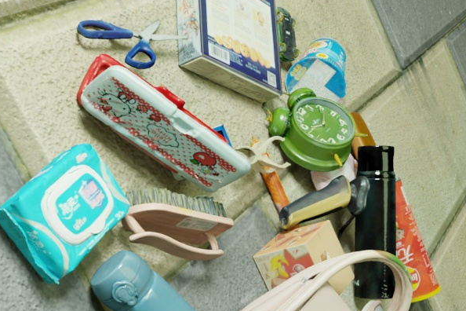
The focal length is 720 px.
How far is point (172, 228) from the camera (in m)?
0.81
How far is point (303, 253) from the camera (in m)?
0.96
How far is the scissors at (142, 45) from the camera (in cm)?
88.1
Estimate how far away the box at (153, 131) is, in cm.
83.7
